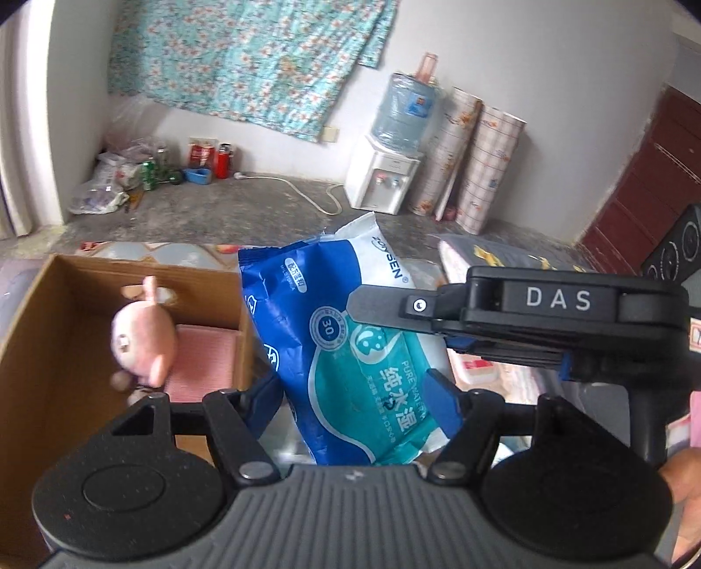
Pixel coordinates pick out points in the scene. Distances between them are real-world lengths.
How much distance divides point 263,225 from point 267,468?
144.2 cm

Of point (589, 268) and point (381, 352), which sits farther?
point (589, 268)

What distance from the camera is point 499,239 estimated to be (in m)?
1.87

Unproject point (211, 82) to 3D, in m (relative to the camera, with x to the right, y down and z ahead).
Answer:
(-0.697, -1.051, 1.249)

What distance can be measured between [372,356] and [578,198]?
268.1 centimetres

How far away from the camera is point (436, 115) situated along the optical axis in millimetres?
1493

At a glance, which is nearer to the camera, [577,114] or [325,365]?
[325,365]

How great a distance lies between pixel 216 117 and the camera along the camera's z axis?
1.42 meters

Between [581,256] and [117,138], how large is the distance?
3332mm

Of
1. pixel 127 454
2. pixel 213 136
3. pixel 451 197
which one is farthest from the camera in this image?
pixel 451 197

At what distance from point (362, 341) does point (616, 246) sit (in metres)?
2.82

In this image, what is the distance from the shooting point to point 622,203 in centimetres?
189.7

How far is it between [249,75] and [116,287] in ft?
4.69

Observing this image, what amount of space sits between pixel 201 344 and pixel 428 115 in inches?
58.73

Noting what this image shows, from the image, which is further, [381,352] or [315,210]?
[315,210]

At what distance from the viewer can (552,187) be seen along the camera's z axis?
1.94 m

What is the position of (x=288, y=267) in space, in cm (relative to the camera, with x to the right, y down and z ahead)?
(-2.8, -1.2, 13.8)

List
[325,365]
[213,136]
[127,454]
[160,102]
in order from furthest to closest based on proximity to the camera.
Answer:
[213,136], [160,102], [325,365], [127,454]

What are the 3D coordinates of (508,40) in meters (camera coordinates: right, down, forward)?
(0.849, -1.396, 1.223)

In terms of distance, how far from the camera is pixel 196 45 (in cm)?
107.5

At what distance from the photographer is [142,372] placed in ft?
0.95

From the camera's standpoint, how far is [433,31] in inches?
47.66

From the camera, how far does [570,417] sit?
0.259 feet
